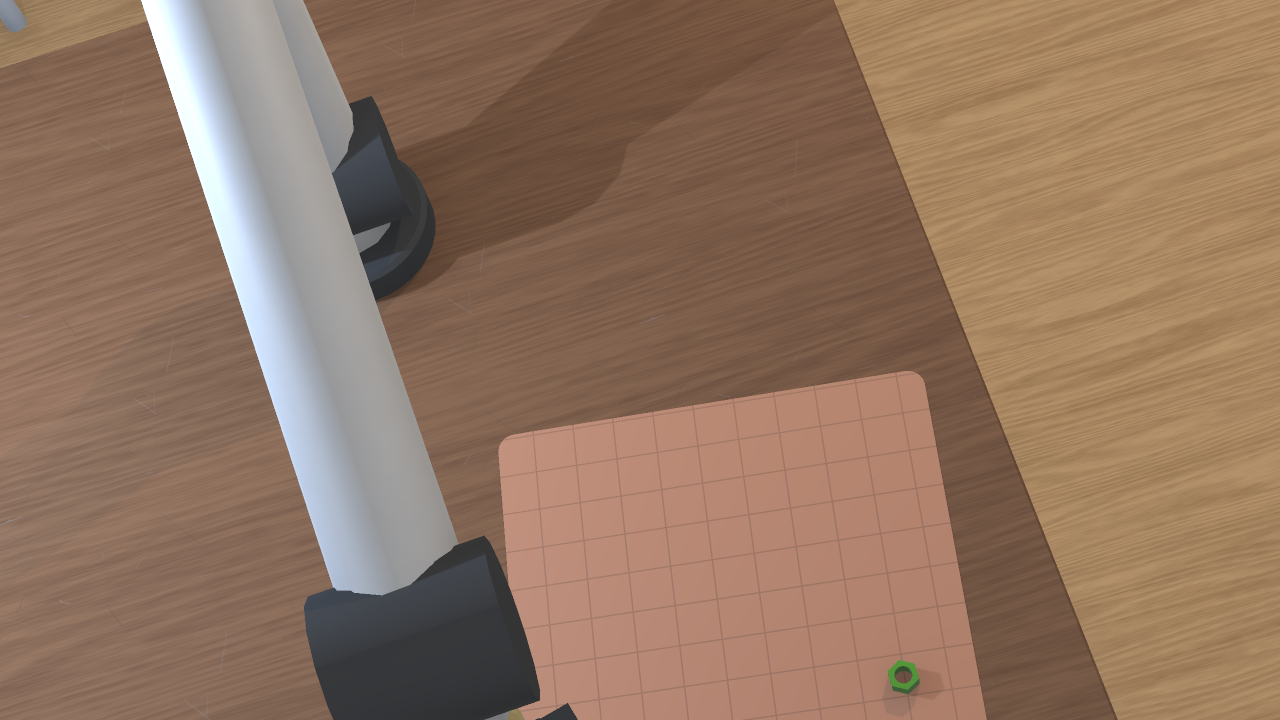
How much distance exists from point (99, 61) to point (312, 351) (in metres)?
0.741

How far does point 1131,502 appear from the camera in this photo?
235.5cm

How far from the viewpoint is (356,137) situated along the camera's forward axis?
1588 mm

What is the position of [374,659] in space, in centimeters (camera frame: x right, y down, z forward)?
(-14.2, 16.0, 114.8)

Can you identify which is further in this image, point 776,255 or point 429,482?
point 776,255

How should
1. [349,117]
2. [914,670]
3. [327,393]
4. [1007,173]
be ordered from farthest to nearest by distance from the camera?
[1007,173] → [349,117] → [914,670] → [327,393]

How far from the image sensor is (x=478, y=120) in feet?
5.731

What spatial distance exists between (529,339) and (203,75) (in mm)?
464

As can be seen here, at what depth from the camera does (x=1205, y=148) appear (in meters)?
2.542

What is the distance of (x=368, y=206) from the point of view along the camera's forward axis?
1.601m

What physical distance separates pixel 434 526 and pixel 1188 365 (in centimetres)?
143.4

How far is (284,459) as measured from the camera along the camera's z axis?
1.632 metres

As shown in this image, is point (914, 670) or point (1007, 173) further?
point (1007, 173)

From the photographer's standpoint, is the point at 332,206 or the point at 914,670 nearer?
the point at 332,206

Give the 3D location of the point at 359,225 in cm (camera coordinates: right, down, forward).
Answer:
(-21.1, -10.1, 161.6)

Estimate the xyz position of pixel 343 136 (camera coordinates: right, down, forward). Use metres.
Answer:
(-0.218, -0.164, 1.579)

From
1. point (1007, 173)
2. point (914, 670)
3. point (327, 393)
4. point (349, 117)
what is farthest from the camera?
point (1007, 173)

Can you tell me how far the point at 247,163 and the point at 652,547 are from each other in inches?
18.55

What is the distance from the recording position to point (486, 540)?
1201 mm

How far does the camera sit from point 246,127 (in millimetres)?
1229

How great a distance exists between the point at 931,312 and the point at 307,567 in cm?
50.0

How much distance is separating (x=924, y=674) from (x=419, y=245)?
0.515 metres

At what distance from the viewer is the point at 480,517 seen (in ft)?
5.197
